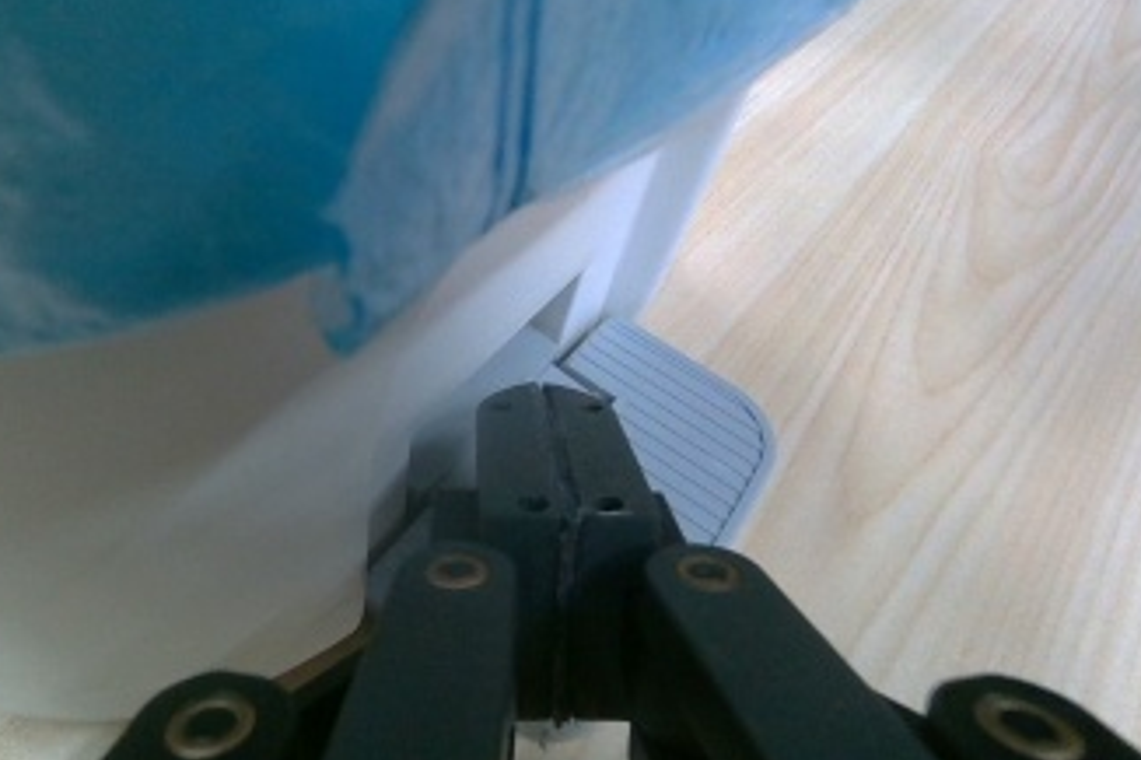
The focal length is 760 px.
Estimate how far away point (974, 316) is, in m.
0.169
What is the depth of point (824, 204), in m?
0.189
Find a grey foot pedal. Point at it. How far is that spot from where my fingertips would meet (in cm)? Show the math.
Where the fingertips would meet: pixel (530, 453), depth ≈ 11.4 cm
Grey foot pedal: pixel (698, 432), depth ≈ 12.9 cm
Ahead = object depth - fingertip depth = 12.9 - 11.4 = 1.5 cm
Right of the fingertips ≈ 3.0 cm
Down from the fingertips ≈ -0.3 cm
Distance = sqrt(ahead^2 + right^2 + down^2) = sqrt(1.5^2 + 3.0^2 + (-0.3)^2) = 3.4 cm
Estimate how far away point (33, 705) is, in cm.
9.9
